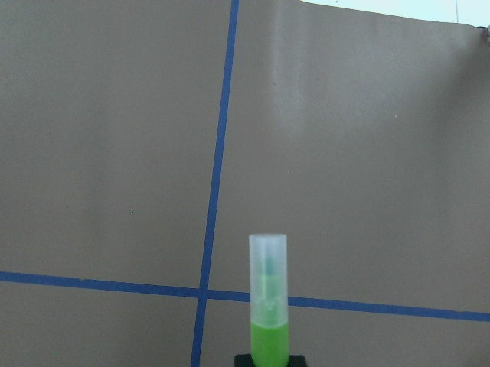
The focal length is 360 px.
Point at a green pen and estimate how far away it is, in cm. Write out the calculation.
Position in the image: (269, 325)
Opposite edges: (251, 300), (287, 300)
Apparent size = 287 − 251 = 36 px
Actual size ≈ 1.6 cm
Distance from the camera = focal length × actual size / apparent size = 360 × 1.6 / 36 = 16.0 cm
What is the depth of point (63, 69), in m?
0.442
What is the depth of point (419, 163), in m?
0.462
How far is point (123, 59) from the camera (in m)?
0.453
